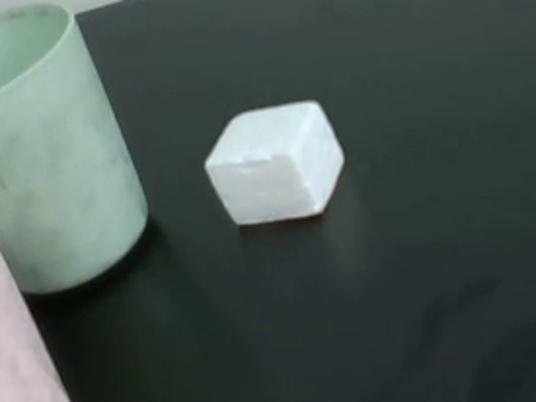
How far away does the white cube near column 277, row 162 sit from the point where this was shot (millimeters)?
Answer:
Roughly 380 millimeters.
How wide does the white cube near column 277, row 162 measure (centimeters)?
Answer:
Roughly 4.6 centimeters.
